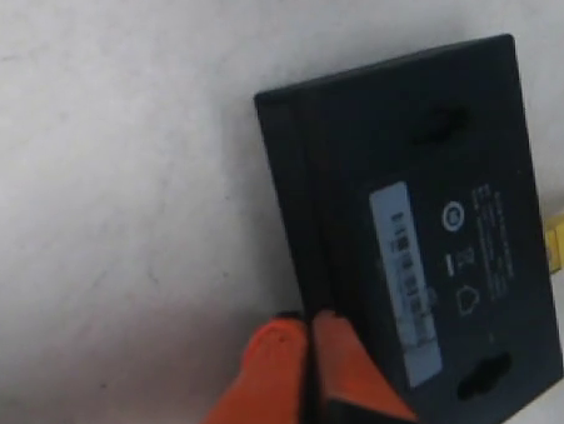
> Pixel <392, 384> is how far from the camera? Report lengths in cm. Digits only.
12
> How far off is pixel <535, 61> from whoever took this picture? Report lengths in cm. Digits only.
17
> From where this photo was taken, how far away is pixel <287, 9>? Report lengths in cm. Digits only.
13
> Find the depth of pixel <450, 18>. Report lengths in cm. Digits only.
15
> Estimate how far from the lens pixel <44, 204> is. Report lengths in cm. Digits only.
11
